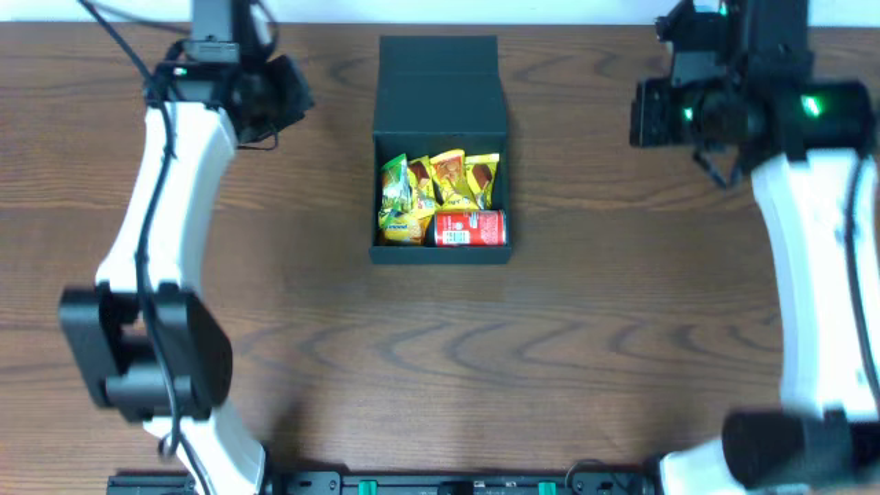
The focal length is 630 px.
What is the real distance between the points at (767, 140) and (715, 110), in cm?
10.0
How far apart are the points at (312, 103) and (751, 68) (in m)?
0.457
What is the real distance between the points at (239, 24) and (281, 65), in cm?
9.7
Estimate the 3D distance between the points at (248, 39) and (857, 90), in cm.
53.6
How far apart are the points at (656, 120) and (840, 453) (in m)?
0.332
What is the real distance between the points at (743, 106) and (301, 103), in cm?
46.9
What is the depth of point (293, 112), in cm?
72.8
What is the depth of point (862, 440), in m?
0.448
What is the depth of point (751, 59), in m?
0.485
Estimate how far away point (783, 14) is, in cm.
47.8
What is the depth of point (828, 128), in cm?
43.2
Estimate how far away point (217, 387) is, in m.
0.500
